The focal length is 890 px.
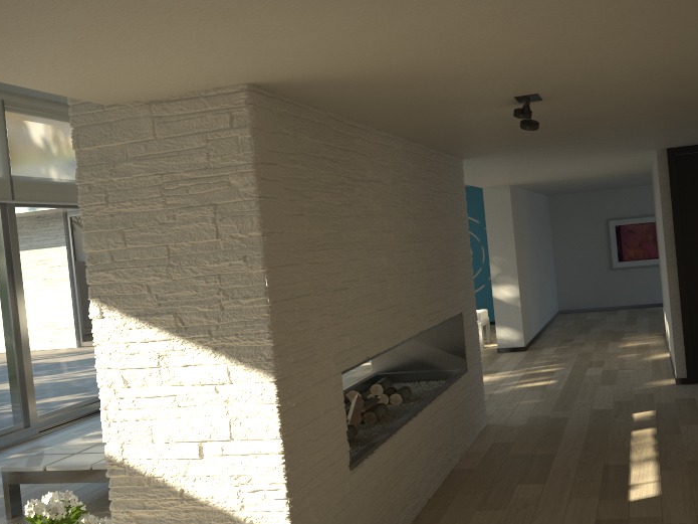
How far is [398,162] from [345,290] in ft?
4.20

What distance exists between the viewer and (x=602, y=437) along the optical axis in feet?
18.9

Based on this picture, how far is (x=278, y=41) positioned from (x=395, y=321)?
86.6 inches

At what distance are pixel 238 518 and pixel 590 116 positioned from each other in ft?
9.36

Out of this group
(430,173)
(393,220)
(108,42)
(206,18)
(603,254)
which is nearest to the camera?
(206,18)

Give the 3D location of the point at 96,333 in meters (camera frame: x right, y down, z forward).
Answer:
(-0.90, 0.25, 3.20)

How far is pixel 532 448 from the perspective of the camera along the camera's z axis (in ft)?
18.6

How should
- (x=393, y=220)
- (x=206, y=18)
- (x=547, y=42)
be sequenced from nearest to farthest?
(x=206, y=18) → (x=547, y=42) → (x=393, y=220)

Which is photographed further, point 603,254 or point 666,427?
point 603,254

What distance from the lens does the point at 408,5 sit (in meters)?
2.20

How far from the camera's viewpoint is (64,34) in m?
2.18

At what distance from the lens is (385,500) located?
400 centimetres

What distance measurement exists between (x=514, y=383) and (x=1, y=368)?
453 centimetres

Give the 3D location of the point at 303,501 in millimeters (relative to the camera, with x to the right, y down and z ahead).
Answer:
(-158, 836, 3111)

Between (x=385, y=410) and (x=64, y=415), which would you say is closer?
(x=385, y=410)

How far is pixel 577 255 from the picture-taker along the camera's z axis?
1454 cm

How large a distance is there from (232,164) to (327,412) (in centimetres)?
104

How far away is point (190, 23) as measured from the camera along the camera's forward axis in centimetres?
218

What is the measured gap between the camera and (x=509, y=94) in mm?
3709

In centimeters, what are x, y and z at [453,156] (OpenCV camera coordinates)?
(73, -73, 618)

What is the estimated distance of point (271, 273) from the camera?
3027 millimetres

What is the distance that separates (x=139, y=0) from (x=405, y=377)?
4.50m

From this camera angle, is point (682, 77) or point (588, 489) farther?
point (588, 489)
